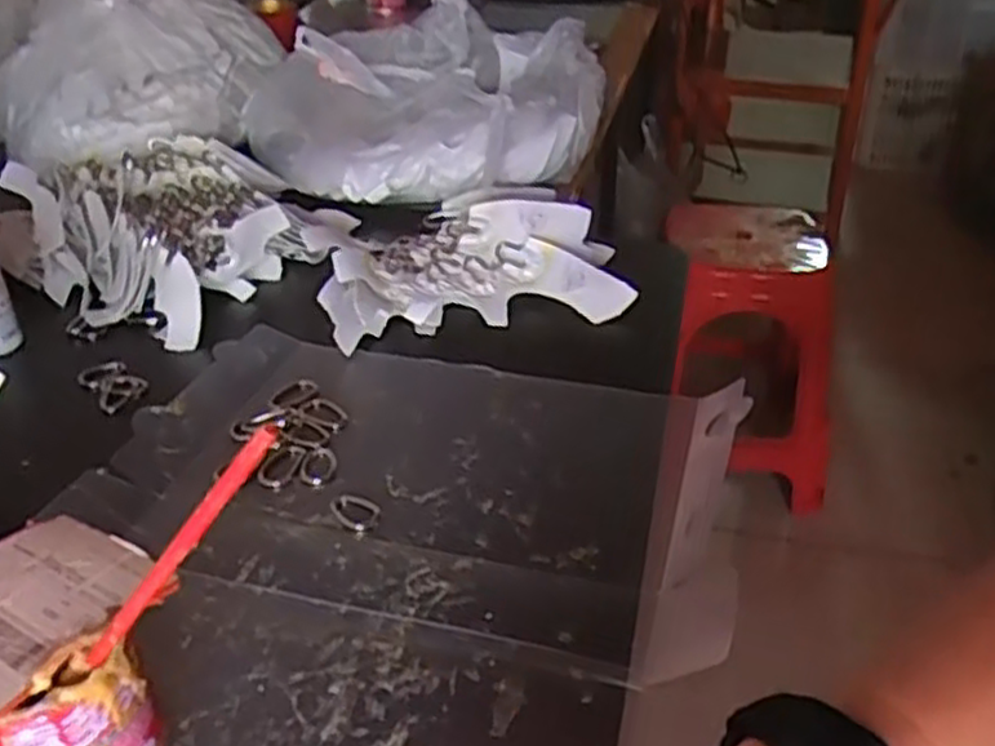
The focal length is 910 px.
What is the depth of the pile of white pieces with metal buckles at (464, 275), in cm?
67.8
